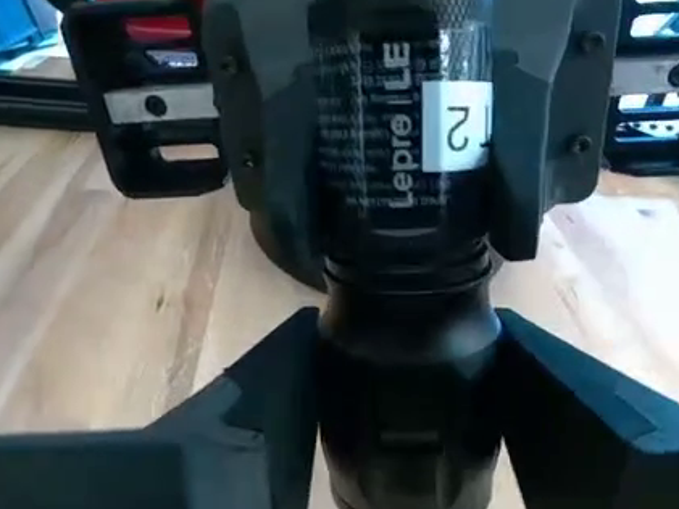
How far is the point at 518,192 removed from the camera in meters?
0.08

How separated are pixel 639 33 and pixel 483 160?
9.3 centimetres

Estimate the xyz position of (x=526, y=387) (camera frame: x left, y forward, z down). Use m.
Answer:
(-0.031, 0.086, 0.022)

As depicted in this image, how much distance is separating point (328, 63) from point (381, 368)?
4.6cm

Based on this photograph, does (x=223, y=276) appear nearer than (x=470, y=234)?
No

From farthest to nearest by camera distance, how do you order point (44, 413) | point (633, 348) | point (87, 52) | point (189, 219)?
point (189, 219) > point (633, 348) > point (44, 413) > point (87, 52)

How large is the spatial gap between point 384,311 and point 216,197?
0.35 m

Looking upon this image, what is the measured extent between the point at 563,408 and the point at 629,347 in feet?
0.96

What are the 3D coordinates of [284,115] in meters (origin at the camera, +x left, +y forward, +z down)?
(0.008, 0.079, -0.021)

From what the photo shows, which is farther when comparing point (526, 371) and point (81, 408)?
point (81, 408)

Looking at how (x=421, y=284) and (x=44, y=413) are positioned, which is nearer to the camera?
(x=421, y=284)

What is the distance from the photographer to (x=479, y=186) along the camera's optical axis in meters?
0.08

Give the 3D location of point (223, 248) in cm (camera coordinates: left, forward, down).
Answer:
(7.8, 36.4, -0.4)

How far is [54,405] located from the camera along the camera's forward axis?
0.26 m

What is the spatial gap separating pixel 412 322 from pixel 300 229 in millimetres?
23

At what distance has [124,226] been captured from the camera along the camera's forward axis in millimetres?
374

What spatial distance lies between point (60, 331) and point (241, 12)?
0.25 metres

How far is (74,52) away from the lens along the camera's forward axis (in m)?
0.15

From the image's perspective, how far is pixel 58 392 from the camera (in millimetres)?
265

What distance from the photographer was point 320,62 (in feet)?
0.25

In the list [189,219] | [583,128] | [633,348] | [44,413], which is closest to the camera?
[583,128]

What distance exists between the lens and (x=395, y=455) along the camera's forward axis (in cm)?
8.7

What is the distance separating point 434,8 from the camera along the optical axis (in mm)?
69
